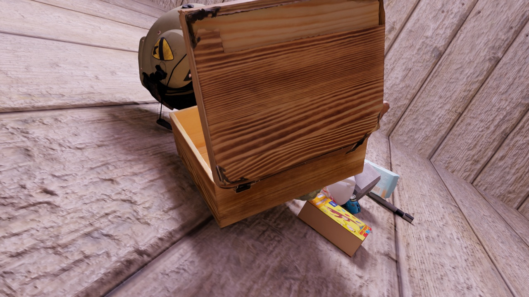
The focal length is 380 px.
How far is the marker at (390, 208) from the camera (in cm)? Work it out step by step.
Opposite edges: (368, 193), (412, 220)
Physical size parallel to the image plane ≈ 15.2 cm
Apparent size = √((412 - 368)² + (220 - 193)²) = 52 px
Depth = focal length · physical size / apparent size = 380 · 15.2 / 52 = 111.1 cm
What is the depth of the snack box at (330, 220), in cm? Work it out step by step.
Opposite edges: (306, 201), (361, 243)
Physical size parallel to the image plane ≈ 13.9 cm
Apparent size = √((361 - 306)² + (243 - 201)²) = 69 px
Depth = focal length · physical size / apparent size = 380 · 13.9 / 69 = 76.6 cm
